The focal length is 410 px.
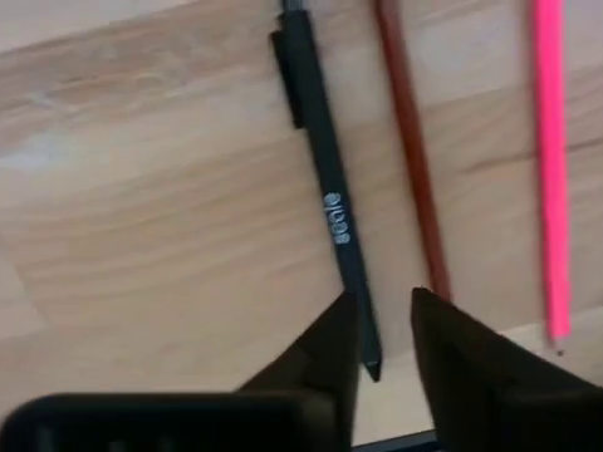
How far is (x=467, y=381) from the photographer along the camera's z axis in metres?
0.067

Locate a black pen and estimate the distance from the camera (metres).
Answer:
[329,200], 0.130 metres

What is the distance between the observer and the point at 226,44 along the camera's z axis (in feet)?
0.399

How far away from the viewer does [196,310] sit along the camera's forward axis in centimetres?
15.6

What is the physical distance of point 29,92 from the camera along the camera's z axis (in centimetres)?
13.4

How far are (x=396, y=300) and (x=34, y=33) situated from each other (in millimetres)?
141

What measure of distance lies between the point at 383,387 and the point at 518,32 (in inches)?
5.21

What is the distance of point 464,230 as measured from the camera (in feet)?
0.433

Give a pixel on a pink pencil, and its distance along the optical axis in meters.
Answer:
(552, 163), 0.117 meters

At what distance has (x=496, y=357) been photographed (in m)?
0.065

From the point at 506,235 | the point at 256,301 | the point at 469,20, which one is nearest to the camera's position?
the point at 469,20

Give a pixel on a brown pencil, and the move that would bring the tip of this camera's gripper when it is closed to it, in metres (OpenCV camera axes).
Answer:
(413, 176), offset (0.014, -0.036, 0.018)

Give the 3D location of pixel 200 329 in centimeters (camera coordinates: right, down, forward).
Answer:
(-3.8, 3.9, 15.8)

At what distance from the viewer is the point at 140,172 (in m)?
0.139

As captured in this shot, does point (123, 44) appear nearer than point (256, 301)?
Yes

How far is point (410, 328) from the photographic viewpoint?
0.147m

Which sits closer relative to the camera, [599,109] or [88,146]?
[599,109]

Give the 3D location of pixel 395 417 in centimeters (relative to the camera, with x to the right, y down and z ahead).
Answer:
(3.9, 7.9, 16.3)

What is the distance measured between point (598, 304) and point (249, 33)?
5.86 inches

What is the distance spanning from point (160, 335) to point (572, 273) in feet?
0.504
